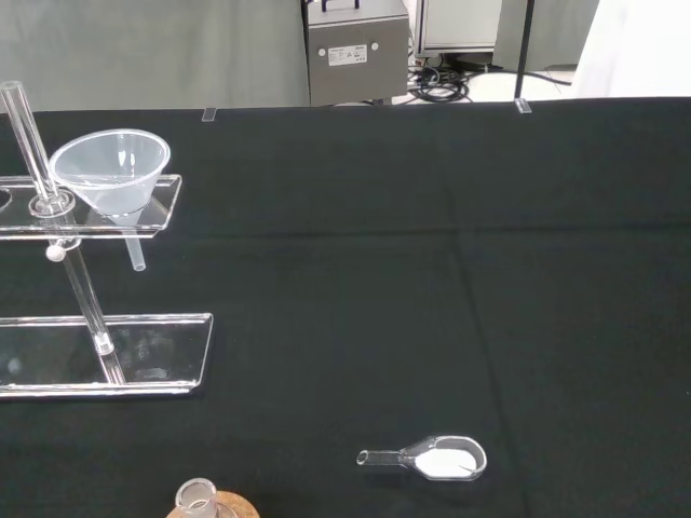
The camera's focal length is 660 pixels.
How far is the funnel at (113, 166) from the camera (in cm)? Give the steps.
Actual span ≈ 8.2 cm
Edges: (66, 143), (153, 187)
Span in pixels = √((153 - 66)² + (187 - 143)²) = 97 px
Depth = focal length · actual span / span in pixels = 660 · 8.2 / 97 = 55.8 cm
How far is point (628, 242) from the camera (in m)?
0.790
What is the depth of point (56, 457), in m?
0.567
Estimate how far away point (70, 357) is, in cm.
65.1
